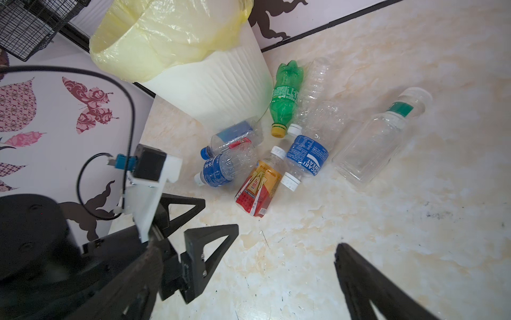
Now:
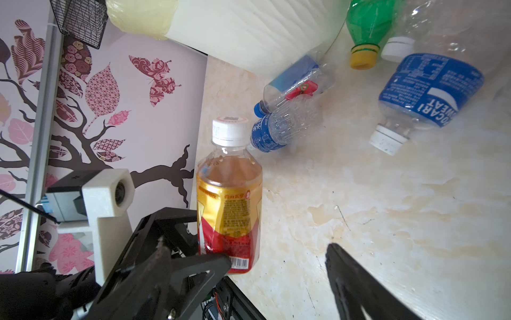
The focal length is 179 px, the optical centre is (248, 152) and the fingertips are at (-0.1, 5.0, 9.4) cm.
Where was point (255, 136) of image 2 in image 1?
[207, 172]
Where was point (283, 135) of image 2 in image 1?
[231, 172]
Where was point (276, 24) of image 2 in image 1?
[228, 98]
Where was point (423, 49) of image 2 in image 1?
[304, 133]
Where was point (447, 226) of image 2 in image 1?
[320, 235]
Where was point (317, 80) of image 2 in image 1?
[251, 138]
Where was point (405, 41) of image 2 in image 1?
[298, 127]
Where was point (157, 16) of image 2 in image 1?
[143, 71]
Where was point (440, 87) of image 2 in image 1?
[311, 154]
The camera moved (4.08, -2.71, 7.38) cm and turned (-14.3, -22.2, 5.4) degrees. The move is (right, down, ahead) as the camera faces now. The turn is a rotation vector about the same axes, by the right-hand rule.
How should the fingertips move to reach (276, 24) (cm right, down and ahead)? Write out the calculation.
Match in image 1: (228, 98)
Lens distortion: small
Corrected for the turn = (228, 98) rotated by (14.3, 22.2, -5.4) degrees = (293, 40)
Parallax in x = 293 - 276 = 17 px
Pixels from centre = 293 - 248 = 45 px
Depth = (focal length × move right - pixels from centre × move ahead) / parallax = (179 × 4.08 - 45 × 7.38) / 17 = (730.32 - 332.1) / 17 = 398.22 / 17 = 23.4 cm
Right of the camera ≈ 3.8 cm
Down from the camera ≈ -15.5 cm
Offset = (right, down, depth) - fingertips = (3.8, -15.5, 23.4) - (-0.1, 5.0, 9.4) = (3.9, -20.5, 14.0) cm
Between the fingers? no
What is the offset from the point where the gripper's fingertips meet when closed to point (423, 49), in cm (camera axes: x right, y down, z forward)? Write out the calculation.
Match in image 1: (304, 133)
Lens distortion: small
Corrected for the turn = (304, 133) rotated by (14.3, 22.2, -5.4) degrees = (399, 63)
Parallax in x = 399 - 423 = -24 px
Pixels from centre = 399 - 248 = 151 px
Depth = (focal length × move right - pixels from centre × move ahead) / parallax = (179 × 4.08 - 151 × 7.38) / (-24) = (730.32 - 1114.38) / (-24) = -384.06 / (-24) = 16.0 cm
Right of the camera ≈ 15.7 cm
Down from the camera ≈ -8.6 cm
Offset = (right, down, depth) - fingertips = (15.7, -8.6, 16.0) - (-0.1, 5.0, 9.4) = (15.8, -13.6, 6.6) cm
Between the fingers? no
